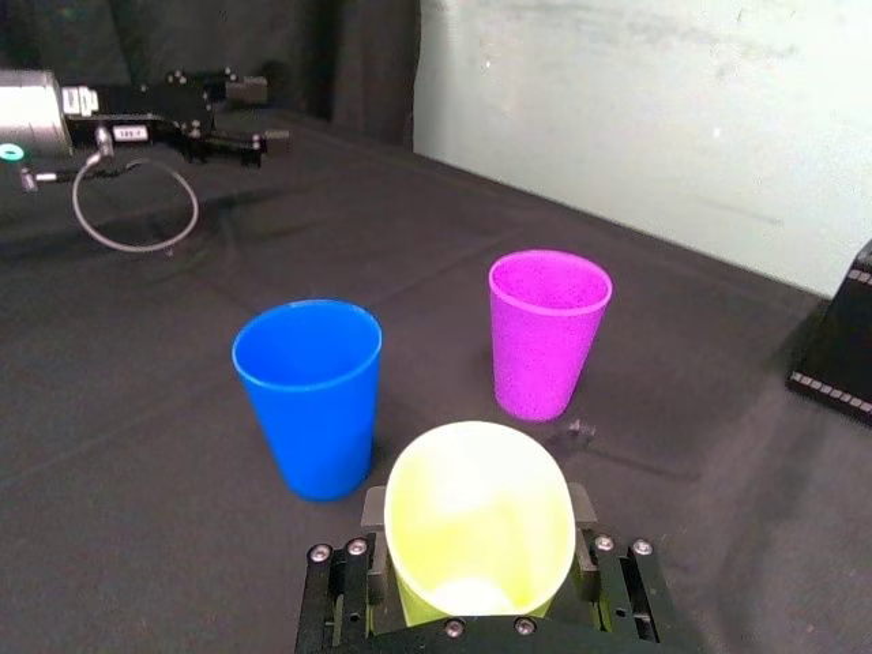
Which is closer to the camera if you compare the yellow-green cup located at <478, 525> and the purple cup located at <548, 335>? The yellow-green cup, it seems.
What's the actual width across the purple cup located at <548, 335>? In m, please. Maybe 0.054 m.
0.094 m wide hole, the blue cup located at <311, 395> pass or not Yes
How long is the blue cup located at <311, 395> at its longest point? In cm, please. Approximately 9.4 cm.
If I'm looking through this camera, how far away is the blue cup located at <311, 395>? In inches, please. 8.3 in.
